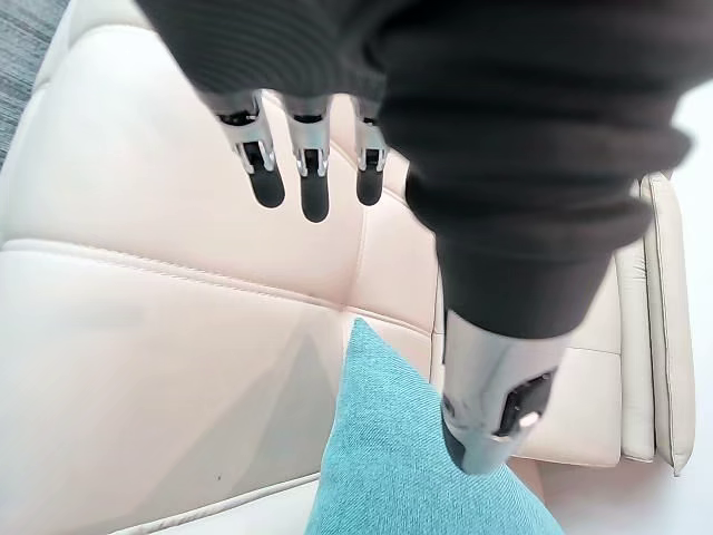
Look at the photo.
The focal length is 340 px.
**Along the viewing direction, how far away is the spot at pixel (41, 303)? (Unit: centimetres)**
around 20.5 centimetres

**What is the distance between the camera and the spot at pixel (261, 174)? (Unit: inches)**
around 6.2 inches

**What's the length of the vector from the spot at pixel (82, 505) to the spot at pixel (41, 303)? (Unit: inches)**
around 5.0 inches

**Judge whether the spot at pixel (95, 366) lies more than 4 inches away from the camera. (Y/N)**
Y

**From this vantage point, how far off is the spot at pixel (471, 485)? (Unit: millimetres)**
around 225 millimetres

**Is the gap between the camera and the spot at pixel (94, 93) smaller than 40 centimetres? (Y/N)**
Y

